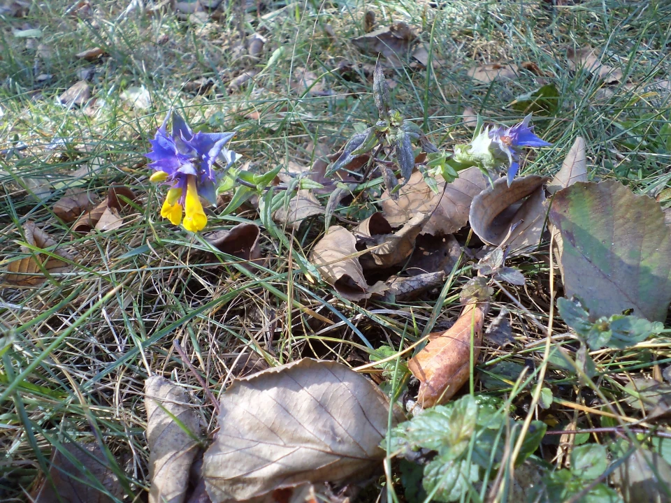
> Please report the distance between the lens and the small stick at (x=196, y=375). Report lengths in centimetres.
about 24.8 centimetres
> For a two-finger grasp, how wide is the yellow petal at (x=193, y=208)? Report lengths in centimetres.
about 0.8 centimetres
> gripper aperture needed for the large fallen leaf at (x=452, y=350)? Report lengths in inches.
about 0.8 inches
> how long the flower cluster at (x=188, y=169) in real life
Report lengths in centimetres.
about 5.3 centimetres
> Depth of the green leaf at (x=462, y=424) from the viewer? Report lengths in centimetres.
about 19.9 centimetres
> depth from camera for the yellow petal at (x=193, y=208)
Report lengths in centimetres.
about 26.6 centimetres
